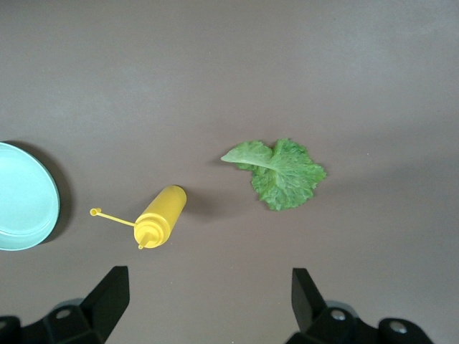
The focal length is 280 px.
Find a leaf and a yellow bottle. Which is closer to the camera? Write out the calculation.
Leaf: pixel (285, 175), depth ~ 46.0 cm
Yellow bottle: pixel (153, 226), depth ~ 35.1 cm
Comparison: 35.1 < 46.0
Closer to the camera: yellow bottle
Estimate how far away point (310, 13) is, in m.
0.420
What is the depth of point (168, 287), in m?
0.536
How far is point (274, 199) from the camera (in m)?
0.475
